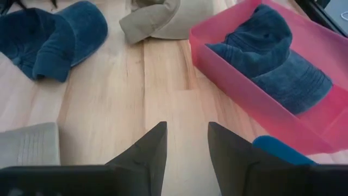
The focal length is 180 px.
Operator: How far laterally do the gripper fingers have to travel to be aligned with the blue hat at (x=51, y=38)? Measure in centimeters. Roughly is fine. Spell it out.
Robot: left twenty-two centimetres
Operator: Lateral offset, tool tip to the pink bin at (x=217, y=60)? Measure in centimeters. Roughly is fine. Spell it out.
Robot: right five centimetres
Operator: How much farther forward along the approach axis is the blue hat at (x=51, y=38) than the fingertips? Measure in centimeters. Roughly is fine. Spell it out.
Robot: twenty-two centimetres
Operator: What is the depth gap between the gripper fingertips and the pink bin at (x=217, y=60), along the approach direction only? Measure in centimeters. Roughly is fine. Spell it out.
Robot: sixteen centimetres
